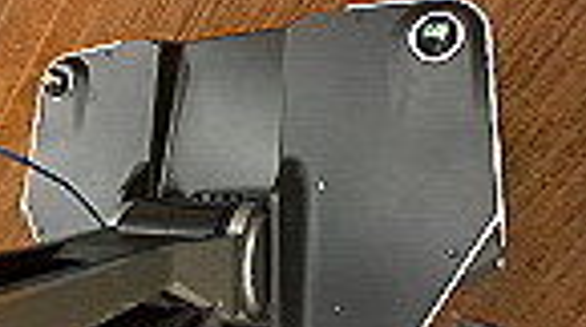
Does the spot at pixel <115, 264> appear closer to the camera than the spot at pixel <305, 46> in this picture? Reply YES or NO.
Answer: YES
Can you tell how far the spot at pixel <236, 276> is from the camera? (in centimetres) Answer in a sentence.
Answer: From the viewpoint of this photo, the spot at pixel <236, 276> is 34.2 cm away.
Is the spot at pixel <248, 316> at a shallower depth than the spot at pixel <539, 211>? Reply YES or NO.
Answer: YES
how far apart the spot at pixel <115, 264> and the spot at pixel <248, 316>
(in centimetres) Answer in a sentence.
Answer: A straight line from the spot at pixel <115, 264> to the spot at pixel <248, 316> would be 19.1 cm long.
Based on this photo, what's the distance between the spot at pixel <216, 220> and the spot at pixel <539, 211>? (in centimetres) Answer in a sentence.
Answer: The spot at pixel <216, 220> and the spot at pixel <539, 211> sit about 54.1 cm from each other.
